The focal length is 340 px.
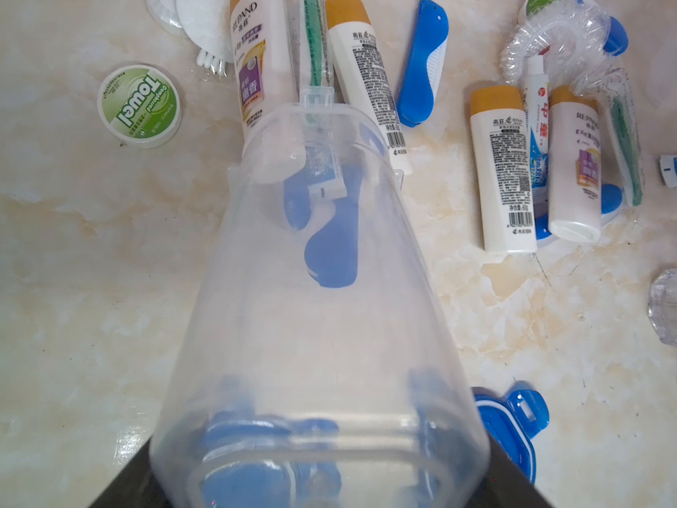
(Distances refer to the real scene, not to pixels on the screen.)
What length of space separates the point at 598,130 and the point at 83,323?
1.269ft

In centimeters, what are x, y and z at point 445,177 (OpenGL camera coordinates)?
(8.2, 5.6, -26.3)

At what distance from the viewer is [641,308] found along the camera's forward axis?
31.9 cm

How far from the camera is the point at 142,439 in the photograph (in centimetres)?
19.3

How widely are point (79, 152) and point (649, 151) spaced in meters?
0.47

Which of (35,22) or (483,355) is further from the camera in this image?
(483,355)

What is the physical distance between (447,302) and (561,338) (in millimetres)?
106

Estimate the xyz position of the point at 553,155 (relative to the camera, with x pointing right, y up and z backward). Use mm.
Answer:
(165, 72, -269)

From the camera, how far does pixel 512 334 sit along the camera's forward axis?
0.28 metres

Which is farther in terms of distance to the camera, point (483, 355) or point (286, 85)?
point (483, 355)

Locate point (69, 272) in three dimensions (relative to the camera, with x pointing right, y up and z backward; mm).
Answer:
(-155, -10, -182)

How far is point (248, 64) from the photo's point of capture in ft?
0.60

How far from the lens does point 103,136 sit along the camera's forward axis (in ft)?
0.62

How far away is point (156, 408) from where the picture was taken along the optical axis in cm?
19.5

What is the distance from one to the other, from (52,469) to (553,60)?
16.55 inches

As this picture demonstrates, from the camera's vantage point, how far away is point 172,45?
0.20 meters

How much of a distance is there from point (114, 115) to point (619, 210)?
40.4 centimetres

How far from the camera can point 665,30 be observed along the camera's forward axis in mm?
353

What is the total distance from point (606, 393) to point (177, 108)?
38.8 centimetres

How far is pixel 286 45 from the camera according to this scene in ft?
0.60

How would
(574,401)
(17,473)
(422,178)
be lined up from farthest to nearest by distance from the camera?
(574,401), (422,178), (17,473)

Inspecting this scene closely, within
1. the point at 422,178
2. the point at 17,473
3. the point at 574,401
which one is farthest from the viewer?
the point at 574,401

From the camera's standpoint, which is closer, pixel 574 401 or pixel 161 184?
pixel 161 184
